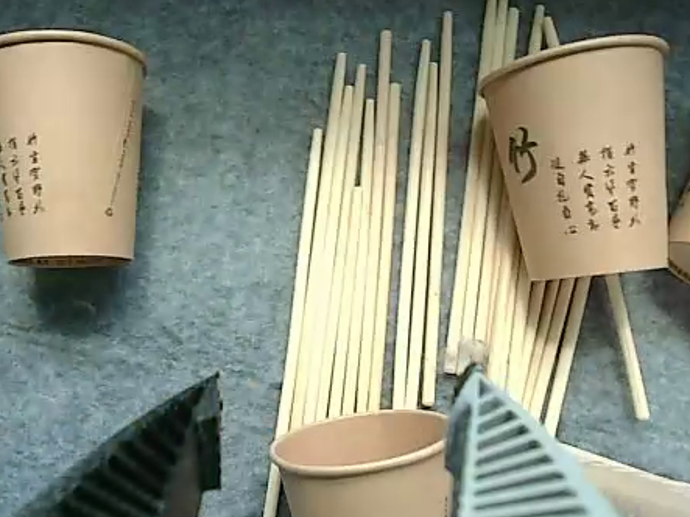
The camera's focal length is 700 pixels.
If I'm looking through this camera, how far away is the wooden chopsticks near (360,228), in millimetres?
337 millimetres

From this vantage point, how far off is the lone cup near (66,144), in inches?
11.1 inches

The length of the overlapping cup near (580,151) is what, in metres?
0.094 metres

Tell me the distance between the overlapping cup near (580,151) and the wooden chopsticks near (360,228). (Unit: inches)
3.9 inches

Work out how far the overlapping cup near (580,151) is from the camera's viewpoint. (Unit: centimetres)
29.1 centimetres

